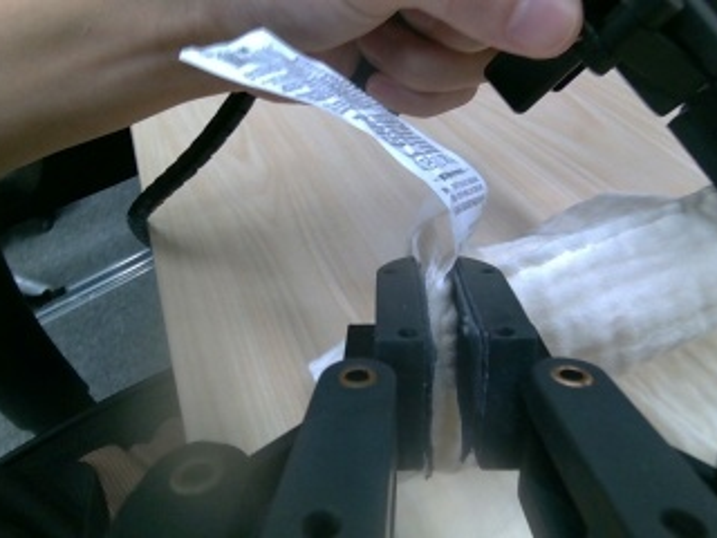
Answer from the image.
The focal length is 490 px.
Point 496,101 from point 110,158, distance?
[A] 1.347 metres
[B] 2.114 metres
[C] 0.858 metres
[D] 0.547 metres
A
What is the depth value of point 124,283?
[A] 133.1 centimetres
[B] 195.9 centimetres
A
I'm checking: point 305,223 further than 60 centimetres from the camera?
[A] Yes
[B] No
B
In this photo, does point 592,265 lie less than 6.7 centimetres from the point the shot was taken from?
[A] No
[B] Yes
A
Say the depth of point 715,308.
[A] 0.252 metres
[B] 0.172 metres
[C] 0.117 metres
C
